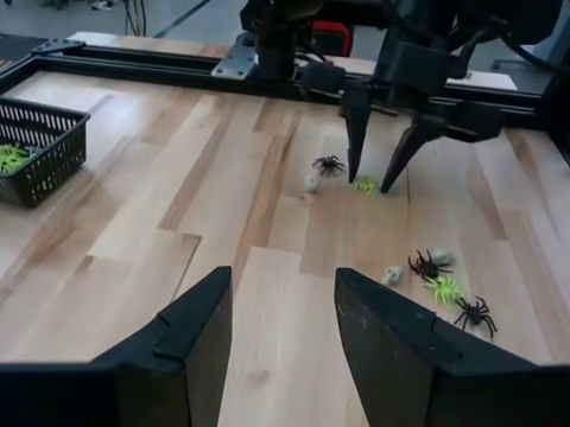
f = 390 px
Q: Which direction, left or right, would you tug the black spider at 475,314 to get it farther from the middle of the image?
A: right
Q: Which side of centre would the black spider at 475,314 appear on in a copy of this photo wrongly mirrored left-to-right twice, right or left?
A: right
